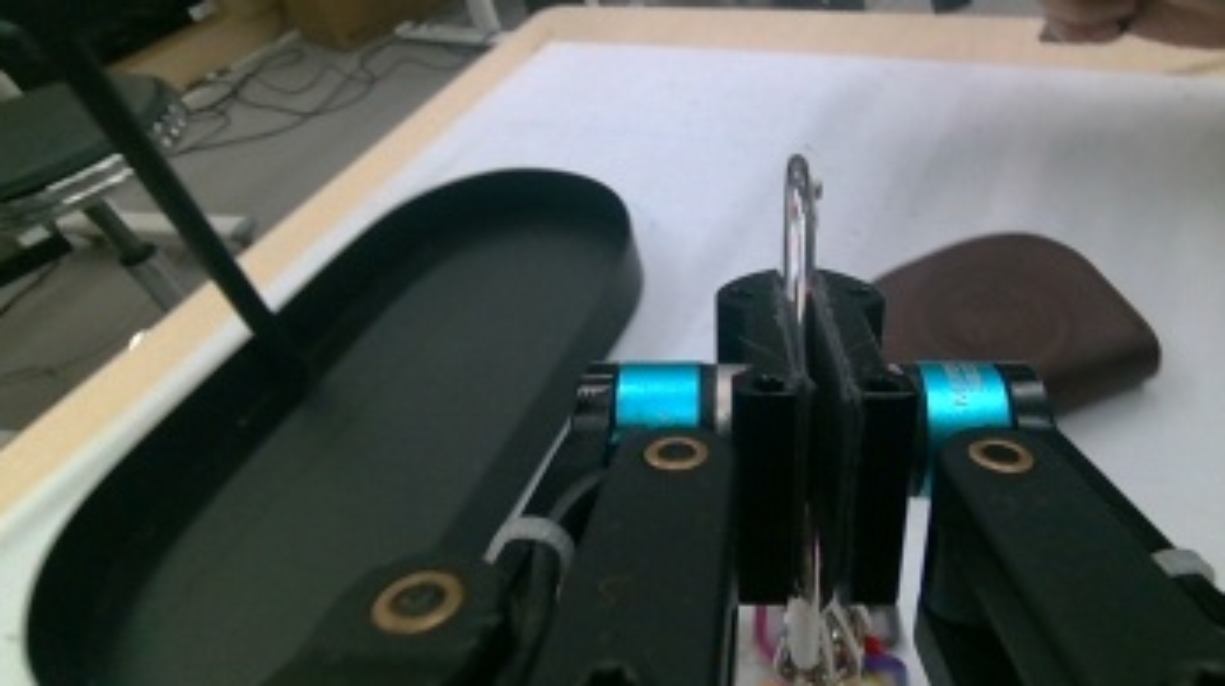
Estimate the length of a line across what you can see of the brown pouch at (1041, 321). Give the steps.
Real size ≈ 10.8 cm
Opposite edges: (887, 274), (1161, 358)
Apparent size = √((1161 - 887)² + (358 - 274)²) = 287 px
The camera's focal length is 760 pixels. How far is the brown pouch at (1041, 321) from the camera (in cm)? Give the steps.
Depth = focal length · real size / apparent size = 760 · 10.8 / 287 = 28.6 cm
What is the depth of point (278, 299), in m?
0.43
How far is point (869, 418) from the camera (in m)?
0.08
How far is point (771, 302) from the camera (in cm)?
11.3
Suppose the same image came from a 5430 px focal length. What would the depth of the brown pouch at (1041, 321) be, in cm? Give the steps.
Depth = focal length · real size / apparent size = 5430 · 10.8 / 287 = 204.3 cm
